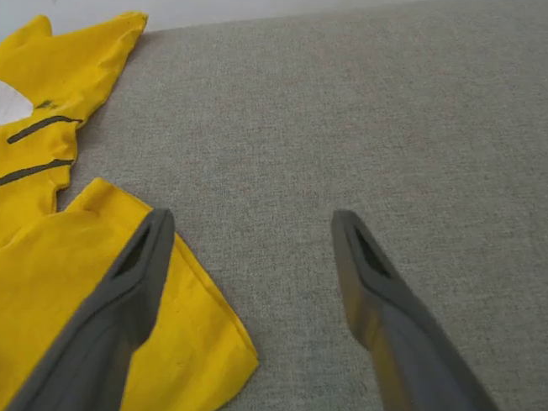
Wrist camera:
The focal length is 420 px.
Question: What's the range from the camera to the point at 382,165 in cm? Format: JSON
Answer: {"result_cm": 23.3}

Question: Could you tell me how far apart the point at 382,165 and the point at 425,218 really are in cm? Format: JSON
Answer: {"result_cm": 3.9}

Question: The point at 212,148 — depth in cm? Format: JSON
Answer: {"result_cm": 24.7}

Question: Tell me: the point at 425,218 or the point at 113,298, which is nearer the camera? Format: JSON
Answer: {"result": "point at 113,298"}

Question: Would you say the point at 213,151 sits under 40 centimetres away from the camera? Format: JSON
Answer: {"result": true}

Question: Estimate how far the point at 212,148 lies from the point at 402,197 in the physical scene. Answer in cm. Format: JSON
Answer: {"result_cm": 11.2}

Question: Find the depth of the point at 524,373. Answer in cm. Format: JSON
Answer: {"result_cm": 17.0}

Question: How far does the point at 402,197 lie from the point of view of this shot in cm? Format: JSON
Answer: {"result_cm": 21.9}

